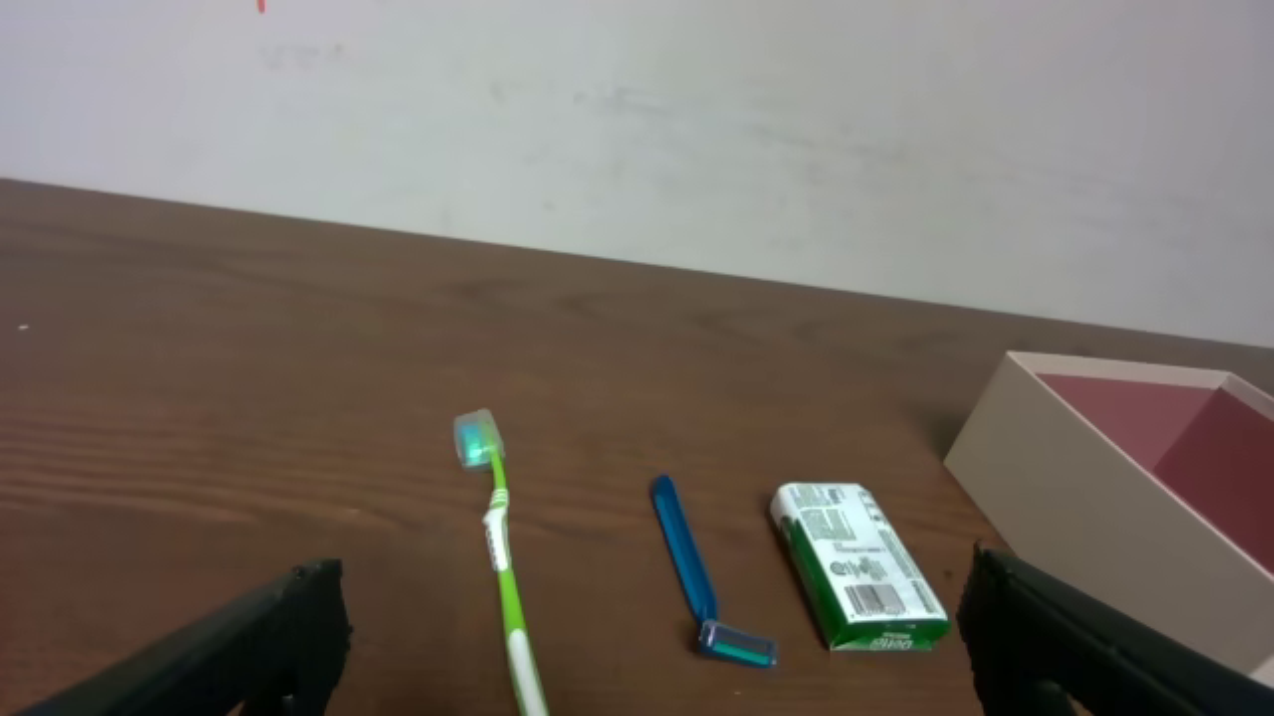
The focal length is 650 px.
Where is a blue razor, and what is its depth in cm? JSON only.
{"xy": [727, 645], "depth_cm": 27.3}
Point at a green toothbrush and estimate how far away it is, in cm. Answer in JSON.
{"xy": [480, 446], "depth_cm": 34.5}
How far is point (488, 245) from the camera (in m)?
0.589
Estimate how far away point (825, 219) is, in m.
0.623
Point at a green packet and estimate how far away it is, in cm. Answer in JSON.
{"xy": [872, 599], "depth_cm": 28.9}
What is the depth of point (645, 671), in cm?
26.6
